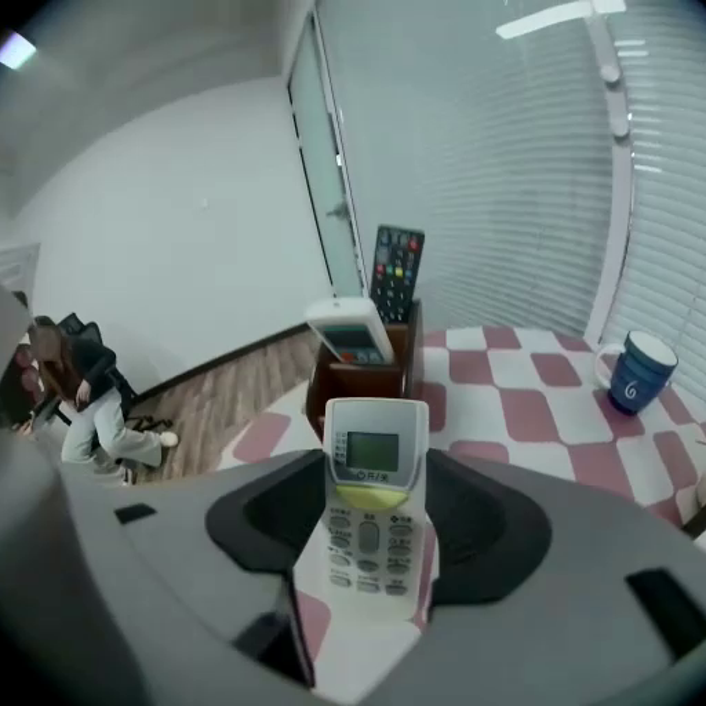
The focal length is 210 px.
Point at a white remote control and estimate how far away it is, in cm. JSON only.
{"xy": [371, 503], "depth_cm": 8.3}
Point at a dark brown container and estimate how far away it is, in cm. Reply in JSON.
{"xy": [335, 381], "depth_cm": 23.0}
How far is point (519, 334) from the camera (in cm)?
36.1
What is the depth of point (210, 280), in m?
1.56
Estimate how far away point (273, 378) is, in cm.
163.0
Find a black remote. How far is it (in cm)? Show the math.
Position in the image: (397, 275)
Opposite edges: (388, 323), (401, 228)
Span in the image = sqrt((401 - 388)^2 + (323 - 228)^2) = 96 px
Actual span: about 10.4 cm
Depth = focal length * actual span / span in the image = 210 * 10.4 / 96 = 22.8 cm
